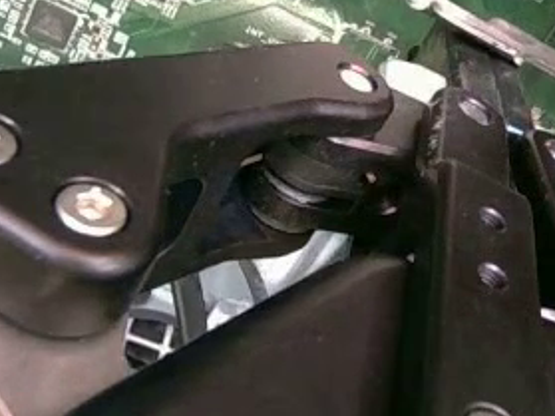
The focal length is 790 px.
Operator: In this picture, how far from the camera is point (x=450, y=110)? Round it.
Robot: Approx. 5 inches
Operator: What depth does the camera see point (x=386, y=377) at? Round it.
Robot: Approx. 3 inches
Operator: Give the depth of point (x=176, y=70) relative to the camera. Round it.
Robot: Approx. 4 inches
